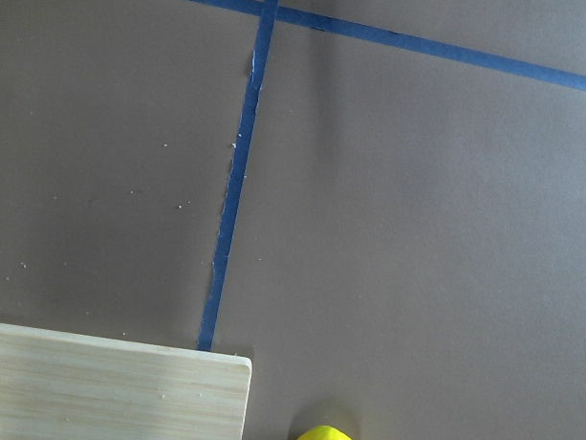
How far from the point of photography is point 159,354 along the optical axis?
0.974ft

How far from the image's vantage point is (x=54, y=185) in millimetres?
300

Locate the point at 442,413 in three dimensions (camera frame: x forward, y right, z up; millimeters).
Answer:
(325, 110, -143)

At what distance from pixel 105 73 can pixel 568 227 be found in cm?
35.0

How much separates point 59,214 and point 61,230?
0.010 meters

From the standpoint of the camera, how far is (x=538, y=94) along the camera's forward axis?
324 millimetres

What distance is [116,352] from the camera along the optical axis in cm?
29.4

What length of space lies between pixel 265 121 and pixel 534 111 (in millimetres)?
198

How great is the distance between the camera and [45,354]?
28.9cm

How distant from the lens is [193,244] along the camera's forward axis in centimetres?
30.8

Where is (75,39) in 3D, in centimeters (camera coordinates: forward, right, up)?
(29.8, -14.6, 12.2)

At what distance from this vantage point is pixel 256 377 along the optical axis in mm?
314

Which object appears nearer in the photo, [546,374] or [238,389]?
[238,389]

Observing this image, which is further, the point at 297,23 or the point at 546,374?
the point at 546,374

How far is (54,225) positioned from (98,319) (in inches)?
2.79

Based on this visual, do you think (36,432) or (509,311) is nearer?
(36,432)

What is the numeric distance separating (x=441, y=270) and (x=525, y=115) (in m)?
0.129

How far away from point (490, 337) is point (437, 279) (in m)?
0.060

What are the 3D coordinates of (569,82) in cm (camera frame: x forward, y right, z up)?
(32.6, 20.4, 10.1)

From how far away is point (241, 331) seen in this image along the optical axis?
0.312 m

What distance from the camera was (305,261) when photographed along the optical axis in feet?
1.032
